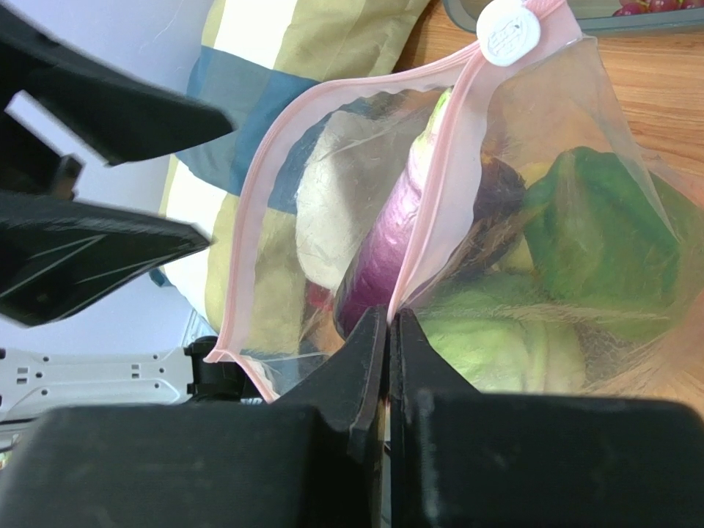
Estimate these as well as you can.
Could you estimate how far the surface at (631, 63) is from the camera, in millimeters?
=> 391mm
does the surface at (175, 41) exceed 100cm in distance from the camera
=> No
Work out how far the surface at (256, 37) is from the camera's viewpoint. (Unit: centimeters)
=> 60.1cm
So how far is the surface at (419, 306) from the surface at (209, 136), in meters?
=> 0.155m
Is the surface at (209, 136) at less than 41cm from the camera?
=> Yes
